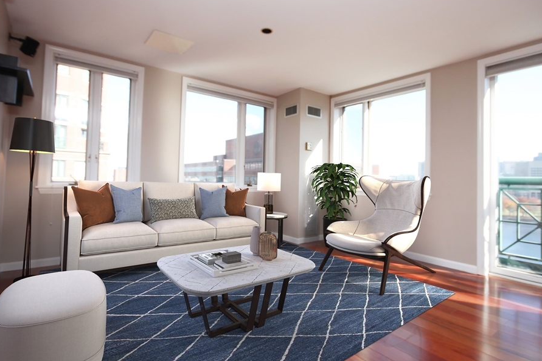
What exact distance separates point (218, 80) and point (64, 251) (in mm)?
3144

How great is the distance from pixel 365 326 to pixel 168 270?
4.65 ft

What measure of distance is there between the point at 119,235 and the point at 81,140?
5.11 feet

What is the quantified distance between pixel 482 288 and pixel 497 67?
2486 mm

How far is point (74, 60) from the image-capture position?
363 cm

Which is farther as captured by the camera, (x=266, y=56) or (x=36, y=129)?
(x=266, y=56)

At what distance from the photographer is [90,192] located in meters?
3.15

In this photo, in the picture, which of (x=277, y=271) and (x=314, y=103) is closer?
(x=277, y=271)

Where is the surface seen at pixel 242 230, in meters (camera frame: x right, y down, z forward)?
(-0.36, 0.63, 3.85)

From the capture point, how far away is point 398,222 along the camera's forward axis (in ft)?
11.0

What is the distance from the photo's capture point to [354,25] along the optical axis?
2.92 m

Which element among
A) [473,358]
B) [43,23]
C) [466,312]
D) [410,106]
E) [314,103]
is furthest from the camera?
[314,103]

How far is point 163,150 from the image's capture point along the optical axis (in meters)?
4.28

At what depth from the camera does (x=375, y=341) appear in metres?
1.95

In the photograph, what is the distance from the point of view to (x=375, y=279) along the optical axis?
3127mm

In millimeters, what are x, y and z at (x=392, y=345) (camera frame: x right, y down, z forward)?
(773, 1044, 1910)

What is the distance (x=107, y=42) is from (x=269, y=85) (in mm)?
2378

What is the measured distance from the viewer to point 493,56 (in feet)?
11.0

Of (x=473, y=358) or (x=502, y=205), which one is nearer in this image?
(x=473, y=358)

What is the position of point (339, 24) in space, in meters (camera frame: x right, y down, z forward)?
(0.68, -1.57, 2.91)

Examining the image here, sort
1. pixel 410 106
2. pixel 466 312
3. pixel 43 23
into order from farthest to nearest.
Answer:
pixel 410 106, pixel 43 23, pixel 466 312

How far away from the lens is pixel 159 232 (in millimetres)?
3244

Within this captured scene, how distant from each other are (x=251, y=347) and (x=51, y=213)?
3.05 m
